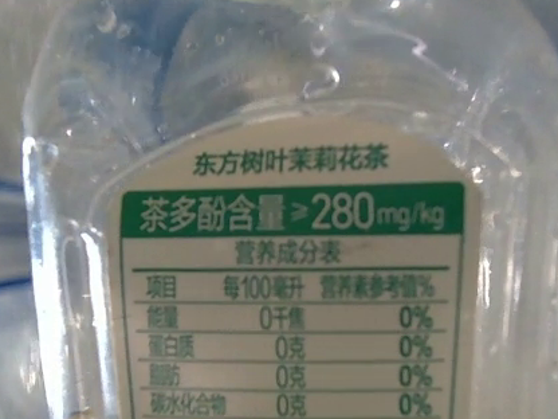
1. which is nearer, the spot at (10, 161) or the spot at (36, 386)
The spot at (36, 386) is closer.
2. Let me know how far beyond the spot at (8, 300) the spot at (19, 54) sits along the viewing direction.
It's 9.2 cm deeper.
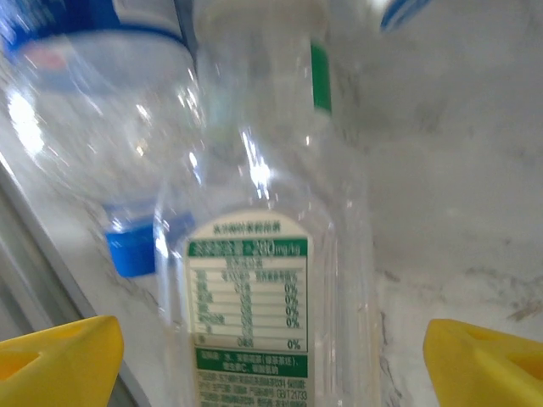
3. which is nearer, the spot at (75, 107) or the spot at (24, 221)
The spot at (75, 107) is closer.
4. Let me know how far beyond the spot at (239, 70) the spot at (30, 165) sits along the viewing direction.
It's 6.6 cm deeper.
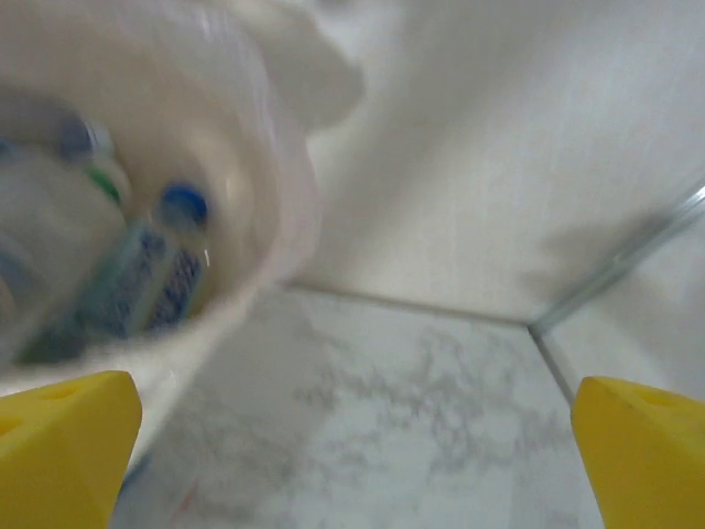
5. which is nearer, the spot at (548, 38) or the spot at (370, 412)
The spot at (548, 38) is closer.
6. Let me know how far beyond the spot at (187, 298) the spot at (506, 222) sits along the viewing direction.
It's 39.2 cm deeper.
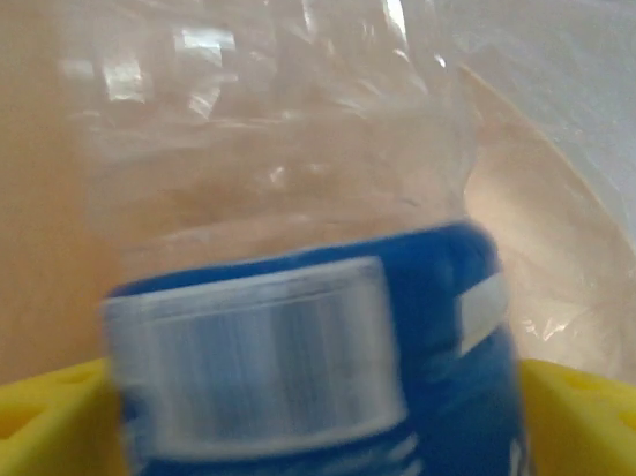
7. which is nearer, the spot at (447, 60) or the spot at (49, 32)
The spot at (49, 32) is closer.
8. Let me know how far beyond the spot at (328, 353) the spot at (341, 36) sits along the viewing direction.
It's 9.3 cm deeper.
